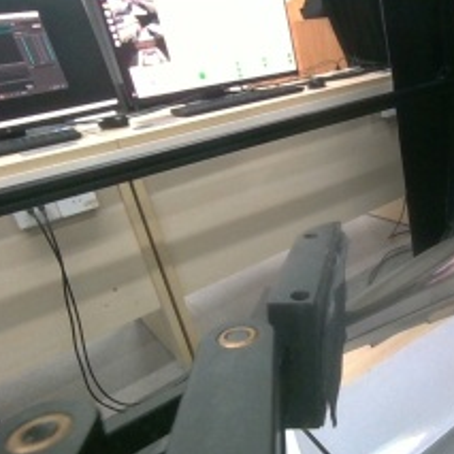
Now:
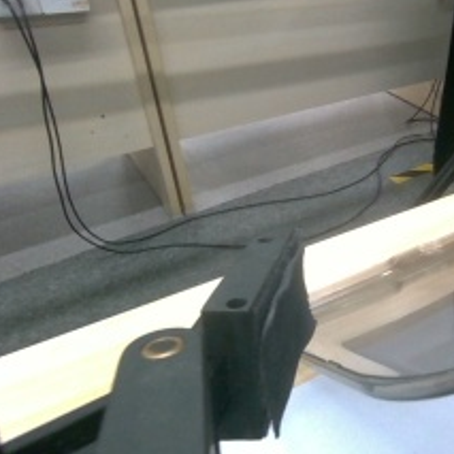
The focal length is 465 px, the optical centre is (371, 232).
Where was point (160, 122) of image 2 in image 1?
[165, 284]
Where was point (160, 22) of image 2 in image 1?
[157, 201]
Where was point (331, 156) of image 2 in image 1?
hidden
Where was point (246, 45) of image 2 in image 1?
[231, 204]
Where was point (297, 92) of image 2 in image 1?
[282, 233]
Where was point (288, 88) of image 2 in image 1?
[274, 231]
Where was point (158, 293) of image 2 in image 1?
hidden
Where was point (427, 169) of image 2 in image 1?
hidden
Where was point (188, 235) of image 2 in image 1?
hidden
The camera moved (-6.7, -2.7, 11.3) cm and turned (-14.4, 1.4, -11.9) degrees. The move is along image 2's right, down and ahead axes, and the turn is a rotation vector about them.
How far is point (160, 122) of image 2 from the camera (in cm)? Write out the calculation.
Match in image 1: (165, 284)
Lens distortion: small
Corrected for the turn = (165, 284) rotated by (14.4, -1.4, 11.9) degrees = (154, 121)
Disparity in x = 154 − 160 = -6 px, too small to triangulate
Depth ≈ 118.8 cm
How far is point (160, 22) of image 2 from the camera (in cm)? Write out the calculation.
Match in image 1: (157, 201)
Lens distortion: small
Corrected for the turn = (157, 201) rotated by (14.4, -1.4, 11.9) degrees = (154, 29)
Disparity in y = 29 − 22 = 7 px, too small to triangulate
Depth ≈ 106.7 cm
